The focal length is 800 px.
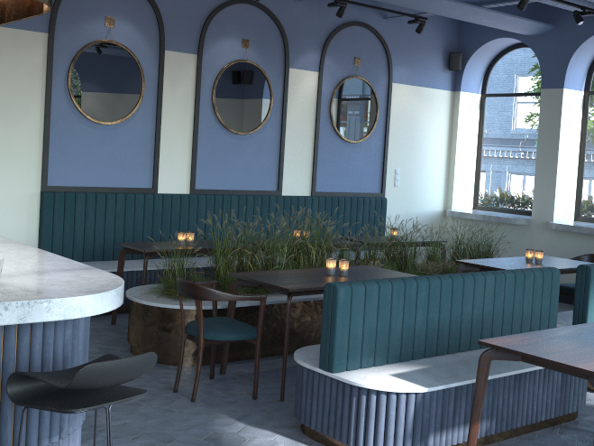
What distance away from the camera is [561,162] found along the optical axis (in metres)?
10.3

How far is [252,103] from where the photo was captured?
9.20m

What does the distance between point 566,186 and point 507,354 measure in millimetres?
6777

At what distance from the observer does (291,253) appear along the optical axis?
697 cm

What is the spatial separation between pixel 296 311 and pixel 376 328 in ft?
6.63

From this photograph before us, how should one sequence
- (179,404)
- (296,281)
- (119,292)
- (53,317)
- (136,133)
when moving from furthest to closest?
(136,133) → (296,281) → (179,404) → (119,292) → (53,317)

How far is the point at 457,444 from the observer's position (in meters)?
4.70

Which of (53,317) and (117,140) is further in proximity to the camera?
(117,140)

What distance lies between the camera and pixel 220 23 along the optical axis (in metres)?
8.82

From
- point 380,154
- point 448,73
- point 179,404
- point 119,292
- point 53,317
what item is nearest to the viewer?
point 53,317

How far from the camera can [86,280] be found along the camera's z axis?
10.6 feet

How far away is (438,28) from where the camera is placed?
36.6ft

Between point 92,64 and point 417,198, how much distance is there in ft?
17.0

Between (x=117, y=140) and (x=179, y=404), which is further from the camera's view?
(x=117, y=140)

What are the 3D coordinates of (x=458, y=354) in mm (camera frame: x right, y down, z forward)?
(1024, 833, 5190)

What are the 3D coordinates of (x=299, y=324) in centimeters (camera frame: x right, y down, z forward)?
(2, 84, 671)

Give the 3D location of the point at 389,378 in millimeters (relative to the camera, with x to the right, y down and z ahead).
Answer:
(512, 860, 4503)

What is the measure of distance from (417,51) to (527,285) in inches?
235

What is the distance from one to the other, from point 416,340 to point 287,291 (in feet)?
3.14

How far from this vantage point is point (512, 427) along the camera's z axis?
4.97 meters

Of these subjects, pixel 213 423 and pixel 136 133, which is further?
pixel 136 133

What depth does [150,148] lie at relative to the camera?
841cm

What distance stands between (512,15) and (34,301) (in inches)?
323
